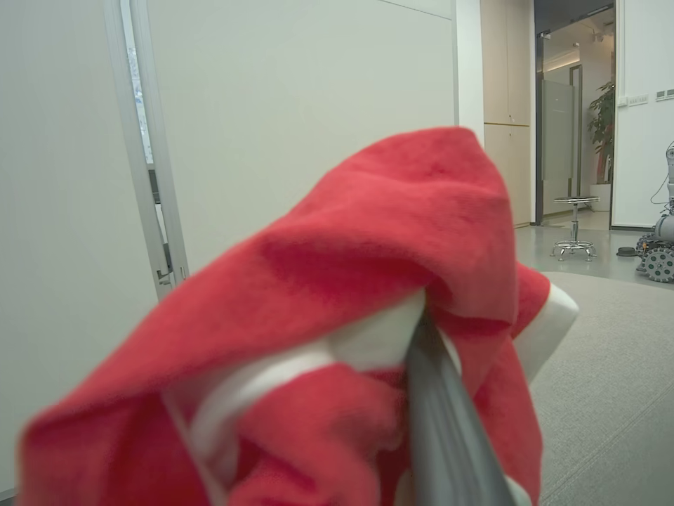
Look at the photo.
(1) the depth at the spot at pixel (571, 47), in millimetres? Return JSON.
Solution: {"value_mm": 3561}
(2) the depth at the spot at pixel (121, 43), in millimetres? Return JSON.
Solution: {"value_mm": 809}
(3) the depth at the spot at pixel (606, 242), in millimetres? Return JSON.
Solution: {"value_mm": 2863}
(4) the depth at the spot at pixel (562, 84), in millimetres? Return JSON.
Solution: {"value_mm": 3705}
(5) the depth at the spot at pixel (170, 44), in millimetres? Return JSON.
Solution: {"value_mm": 857}
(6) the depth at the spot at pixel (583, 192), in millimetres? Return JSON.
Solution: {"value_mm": 3787}
